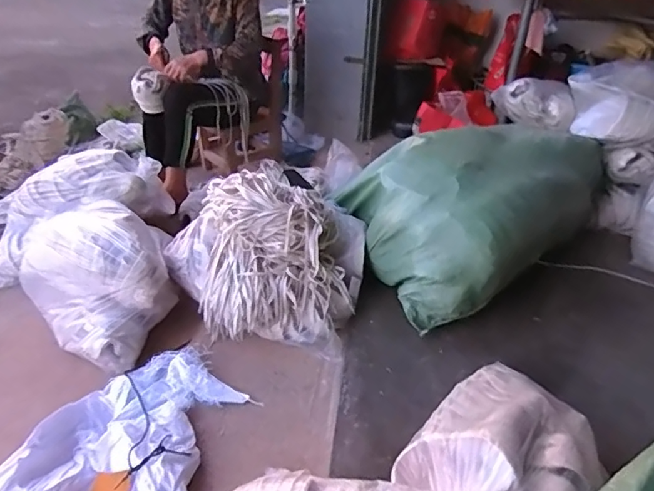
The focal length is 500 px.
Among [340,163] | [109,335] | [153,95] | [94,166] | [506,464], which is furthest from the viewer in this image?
[340,163]

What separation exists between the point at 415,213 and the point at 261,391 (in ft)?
1.966

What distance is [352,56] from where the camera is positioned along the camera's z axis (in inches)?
94.27

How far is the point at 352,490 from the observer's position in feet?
2.675

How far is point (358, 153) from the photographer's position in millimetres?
2638

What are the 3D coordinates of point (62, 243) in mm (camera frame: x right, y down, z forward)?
(-686, -6, 1294)

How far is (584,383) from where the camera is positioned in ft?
4.148

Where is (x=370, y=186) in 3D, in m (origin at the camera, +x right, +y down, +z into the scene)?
(0.127, -0.172, 1.465)

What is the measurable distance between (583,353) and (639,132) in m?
0.824

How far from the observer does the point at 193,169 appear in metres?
2.421

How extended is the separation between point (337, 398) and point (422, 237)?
0.466m

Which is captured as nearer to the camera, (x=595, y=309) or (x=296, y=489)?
(x=296, y=489)

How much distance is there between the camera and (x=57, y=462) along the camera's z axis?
100.9 centimetres

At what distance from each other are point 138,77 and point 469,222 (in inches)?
50.54

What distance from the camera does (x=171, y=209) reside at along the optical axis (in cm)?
177.8

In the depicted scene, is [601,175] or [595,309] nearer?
[595,309]

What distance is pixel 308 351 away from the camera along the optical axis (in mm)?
1291

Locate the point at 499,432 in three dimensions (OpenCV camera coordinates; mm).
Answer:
(282, 307, 818)

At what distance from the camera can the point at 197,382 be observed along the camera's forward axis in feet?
3.815

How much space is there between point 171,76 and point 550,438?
1669 mm

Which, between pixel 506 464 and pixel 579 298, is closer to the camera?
pixel 506 464

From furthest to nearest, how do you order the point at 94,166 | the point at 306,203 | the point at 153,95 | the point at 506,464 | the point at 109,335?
the point at 153,95, the point at 94,166, the point at 306,203, the point at 109,335, the point at 506,464

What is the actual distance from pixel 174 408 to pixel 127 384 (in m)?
0.173
